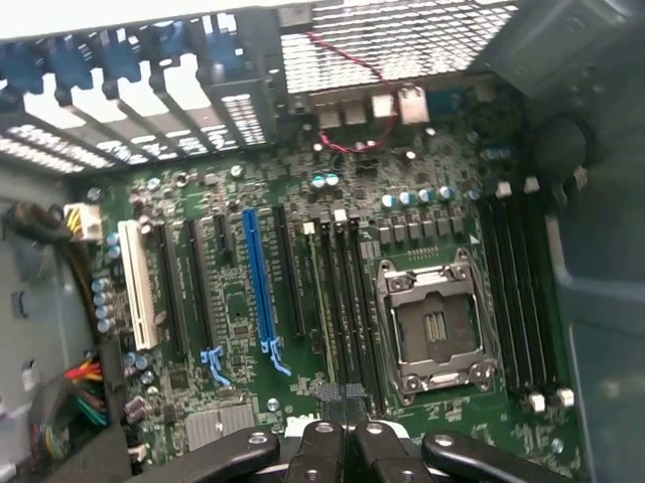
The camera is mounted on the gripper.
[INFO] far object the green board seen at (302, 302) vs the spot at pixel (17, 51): green board seen at (302, 302)
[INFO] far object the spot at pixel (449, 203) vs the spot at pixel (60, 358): spot at pixel (449, 203)
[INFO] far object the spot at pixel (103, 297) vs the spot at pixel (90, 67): spot at pixel (103, 297)
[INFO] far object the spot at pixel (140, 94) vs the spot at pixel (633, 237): spot at pixel (633, 237)
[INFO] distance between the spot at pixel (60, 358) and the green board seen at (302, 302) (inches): 6
